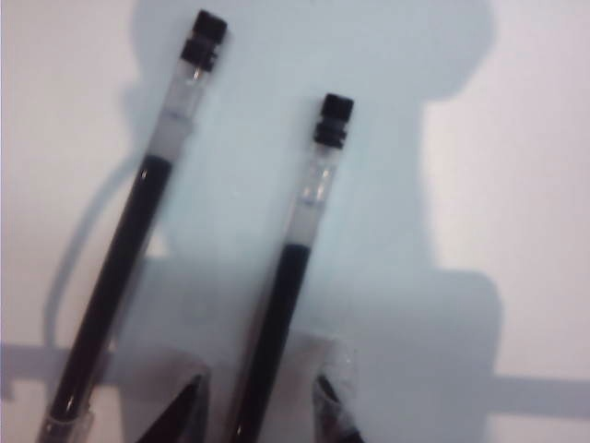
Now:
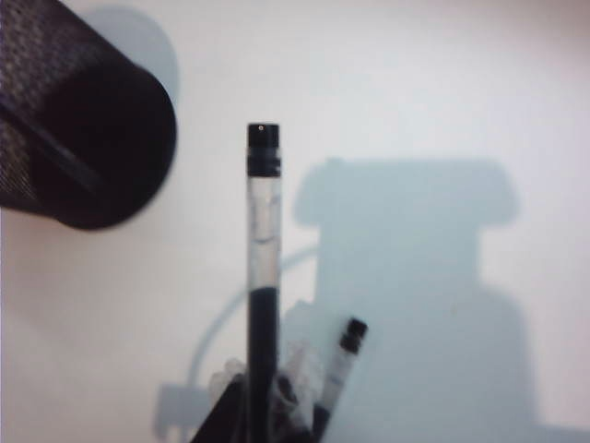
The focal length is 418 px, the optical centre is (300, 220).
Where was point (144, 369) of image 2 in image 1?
out of view
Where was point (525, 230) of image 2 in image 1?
out of view
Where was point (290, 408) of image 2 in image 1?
on the gripper
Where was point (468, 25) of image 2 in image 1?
out of view
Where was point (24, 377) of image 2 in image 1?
out of view
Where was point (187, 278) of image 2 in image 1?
out of view
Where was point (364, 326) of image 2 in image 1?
moved
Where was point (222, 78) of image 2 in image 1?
out of view
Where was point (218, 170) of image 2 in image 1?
out of view
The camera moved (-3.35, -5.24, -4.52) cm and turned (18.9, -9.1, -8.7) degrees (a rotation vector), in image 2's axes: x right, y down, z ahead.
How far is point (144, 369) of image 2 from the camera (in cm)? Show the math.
Same point in image 1: out of view, so can't triangulate
Depth by eye ≈ 18.3 cm
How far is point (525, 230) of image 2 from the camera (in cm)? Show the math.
Same point in image 1: out of view, so can't triangulate
Depth by eye ≈ 15.1 cm
